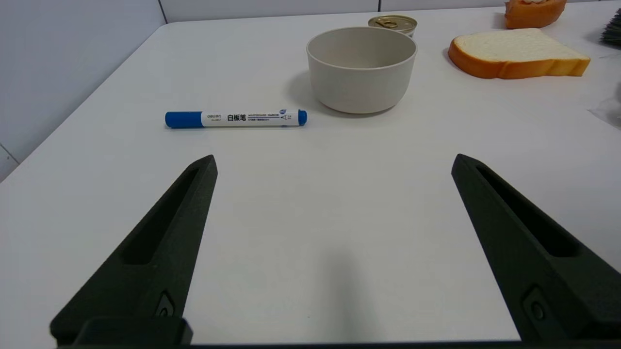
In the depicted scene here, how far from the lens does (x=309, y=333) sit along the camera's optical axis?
0.169 meters

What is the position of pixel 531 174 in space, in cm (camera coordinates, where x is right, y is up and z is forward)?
(17.5, 0.3, 25.2)

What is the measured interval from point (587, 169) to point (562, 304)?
0.253 m

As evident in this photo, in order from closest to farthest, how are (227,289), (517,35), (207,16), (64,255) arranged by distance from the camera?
(227,289)
(64,255)
(517,35)
(207,16)

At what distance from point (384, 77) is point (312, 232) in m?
0.163

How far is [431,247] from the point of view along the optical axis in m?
0.205

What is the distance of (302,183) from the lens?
256 millimetres

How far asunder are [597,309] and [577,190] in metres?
0.226

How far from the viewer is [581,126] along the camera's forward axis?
297 millimetres

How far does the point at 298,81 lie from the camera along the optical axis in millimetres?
390

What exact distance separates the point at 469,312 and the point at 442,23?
50.8cm

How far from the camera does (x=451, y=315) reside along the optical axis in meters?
0.173

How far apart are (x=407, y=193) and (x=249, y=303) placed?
14.0cm

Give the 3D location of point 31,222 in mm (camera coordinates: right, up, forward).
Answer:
(-218, -34, 238)

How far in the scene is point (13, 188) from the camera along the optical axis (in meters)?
0.269

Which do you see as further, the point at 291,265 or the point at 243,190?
the point at 243,190

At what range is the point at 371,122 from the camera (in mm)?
317

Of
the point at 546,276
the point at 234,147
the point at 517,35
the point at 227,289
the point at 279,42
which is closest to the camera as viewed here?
the point at 546,276

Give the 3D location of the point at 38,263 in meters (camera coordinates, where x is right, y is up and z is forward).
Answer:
(-0.188, -0.058, 0.211)

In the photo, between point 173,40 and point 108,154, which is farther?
point 173,40

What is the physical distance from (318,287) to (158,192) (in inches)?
6.22

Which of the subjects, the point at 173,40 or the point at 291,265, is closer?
the point at 291,265

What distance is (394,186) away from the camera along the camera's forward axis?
249mm
